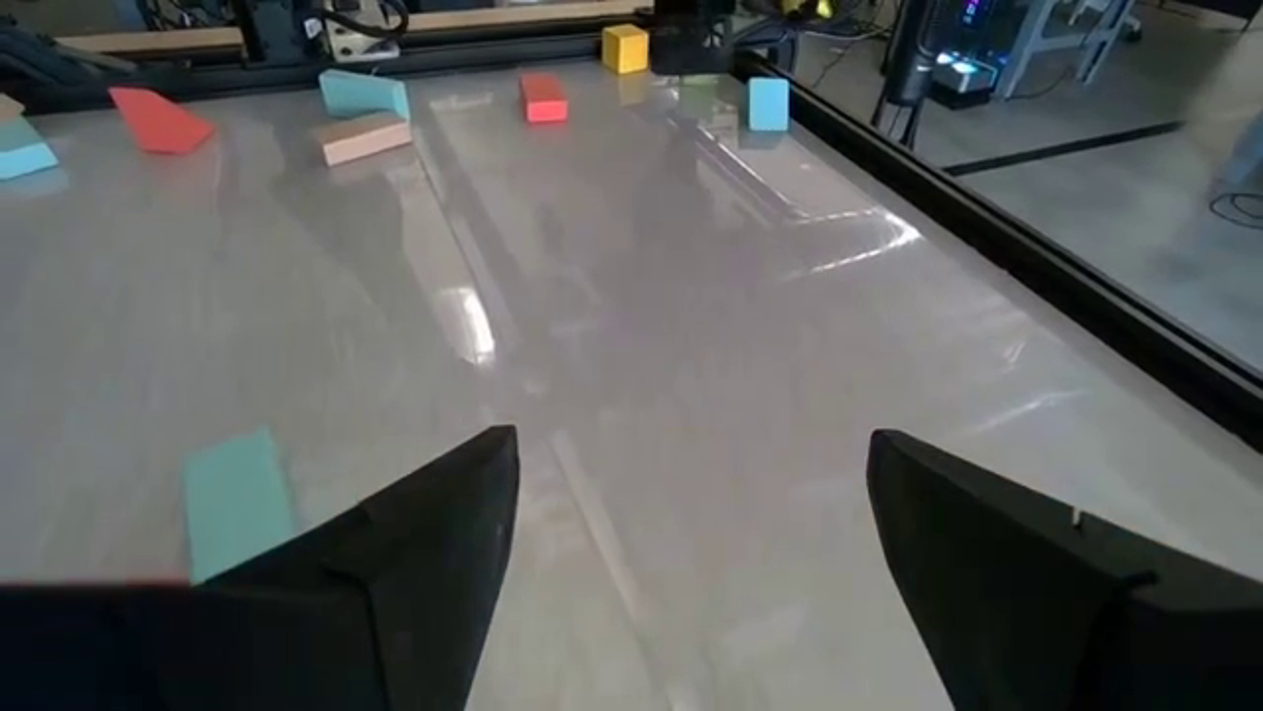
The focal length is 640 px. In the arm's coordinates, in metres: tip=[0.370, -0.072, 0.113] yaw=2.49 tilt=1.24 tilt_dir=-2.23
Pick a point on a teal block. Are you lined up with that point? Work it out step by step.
Teal block: pixel (239, 514)
Going straight down, the gripper lands: below the image
Error right in the image ≈ -0.140 m
Error up in the image ≈ 0.058 m
Image right, in the arm's axes = (cos(yaw), sin(yaw)) = (cos(2.49), sin(2.49)) = (-0.795, 0.606)
Image up, in the arm's axes = (-sin(yaw), cos(yaw)) = (-0.606, -0.795)
Move = error right × image right + error up × image up = -0.140 × (-0.795, 0.606) + 0.058 × (-0.606, -0.795) = (0.076, -0.131) m
Target = tip + move = (0.370, -0.072) + (0.076, -0.131) = (0.446, -0.203) m
Distance to move = √(0.076² + (-0.131)²) = 0.151 m
Lined up (within 0.02 m)? 0.151 ≥ 0.02, so no
